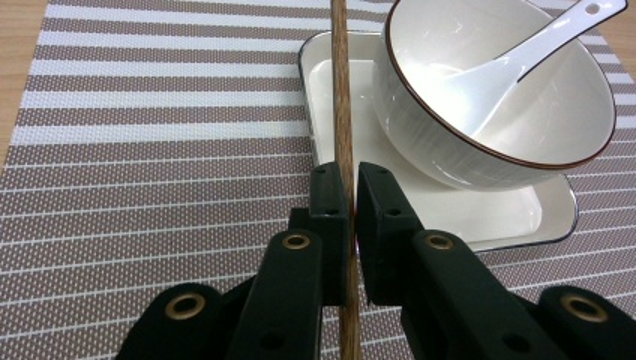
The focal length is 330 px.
Question: camera to the white square plate located at <486, 218> distance pls
Answer: About 7.4 inches

Question: Estimate the camera's range to the white spoon located at <518, 63>.
Answer: About 6.7 inches

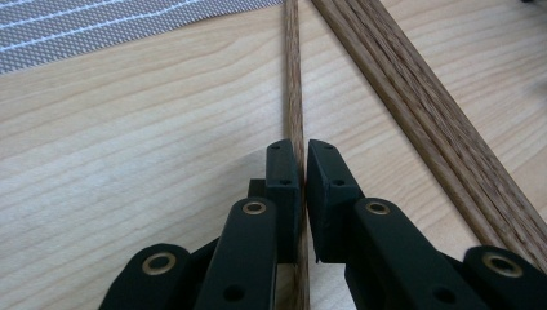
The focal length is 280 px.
Question: camera to the single chopstick located at <293, 78> distance pls
Answer: About 5.2 inches

Question: Estimate the camera's range to the surface at <112, 182>.
Answer: About 4.1 inches

